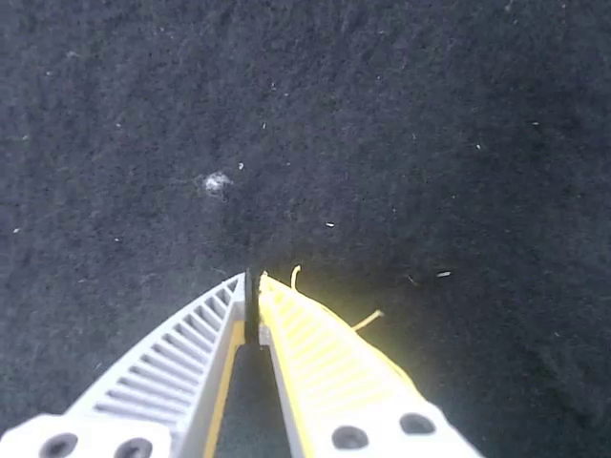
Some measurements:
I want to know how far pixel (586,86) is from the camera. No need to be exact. It's about 5 inches away.
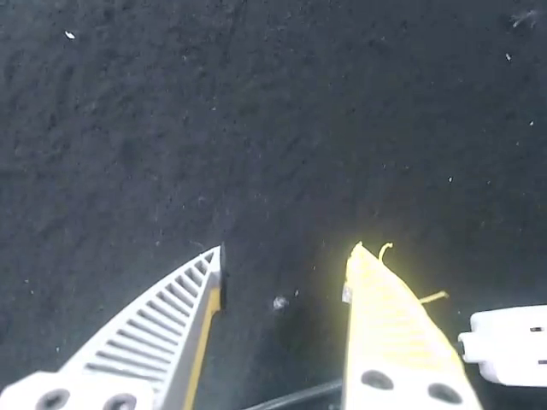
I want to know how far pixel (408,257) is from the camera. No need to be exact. It's about 7 inches away.
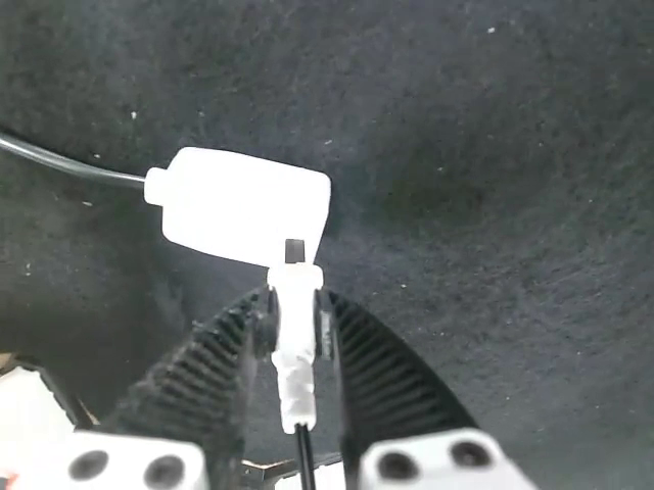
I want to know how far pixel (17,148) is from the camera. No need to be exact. It's about 6 inches away.
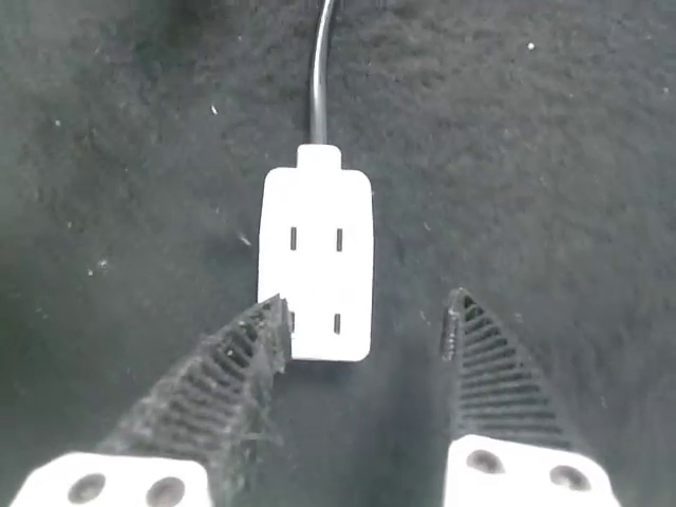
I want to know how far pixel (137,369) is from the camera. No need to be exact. It's about 5 inches away.
